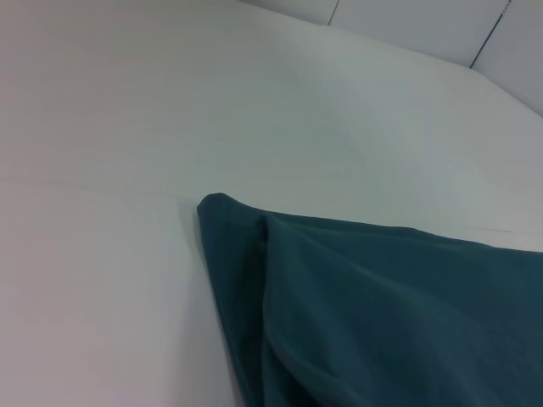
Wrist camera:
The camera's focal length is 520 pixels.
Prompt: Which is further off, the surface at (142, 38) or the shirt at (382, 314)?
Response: The surface at (142, 38).

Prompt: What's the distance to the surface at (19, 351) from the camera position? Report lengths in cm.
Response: 21.9 cm.

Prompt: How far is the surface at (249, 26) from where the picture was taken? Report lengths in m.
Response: 0.749 m.

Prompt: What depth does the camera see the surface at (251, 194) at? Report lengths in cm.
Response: 38.5 cm.

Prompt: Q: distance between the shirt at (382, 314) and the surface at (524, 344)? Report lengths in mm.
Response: 111 mm.

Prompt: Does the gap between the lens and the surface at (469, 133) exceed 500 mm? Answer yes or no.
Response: Yes.

